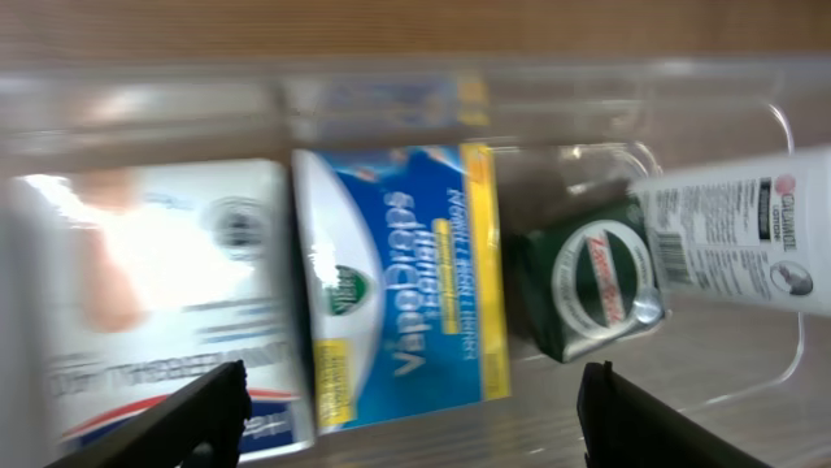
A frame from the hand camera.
Would the container at (731, 362) be cut away before the middle if you cropped the photo bit by bit from its right side?
[1] no
[2] yes
[2]
If the robot grabbed at the view's centre and missed the dark green packet at (581, 260), which way should the next attempt move, right or left?
[1] right
[2] left
[1]
